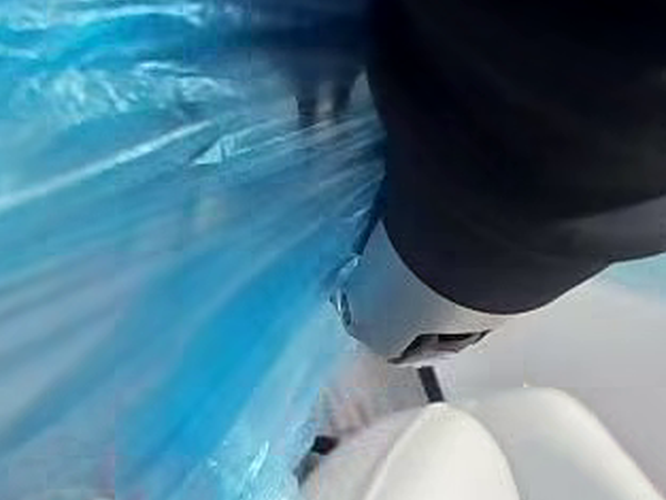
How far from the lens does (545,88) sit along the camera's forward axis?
0.262 ft

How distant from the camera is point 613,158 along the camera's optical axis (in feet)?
0.278

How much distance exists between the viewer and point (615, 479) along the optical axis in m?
0.909

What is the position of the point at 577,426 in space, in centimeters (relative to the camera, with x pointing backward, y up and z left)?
(-92.7, -26.3, -36.3)

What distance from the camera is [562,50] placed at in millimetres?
75

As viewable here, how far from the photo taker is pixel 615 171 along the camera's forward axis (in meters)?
0.087

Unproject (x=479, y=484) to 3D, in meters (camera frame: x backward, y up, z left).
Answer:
(-0.834, -0.307, -0.193)

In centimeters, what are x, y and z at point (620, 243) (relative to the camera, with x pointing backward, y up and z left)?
(-10.1, 0.1, -4.7)

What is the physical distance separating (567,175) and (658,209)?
18mm

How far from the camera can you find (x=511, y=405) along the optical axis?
96.7cm

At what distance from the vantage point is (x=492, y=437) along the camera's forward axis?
0.951m

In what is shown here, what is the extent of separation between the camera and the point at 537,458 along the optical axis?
0.938 meters

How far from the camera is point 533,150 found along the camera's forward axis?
9.1 centimetres
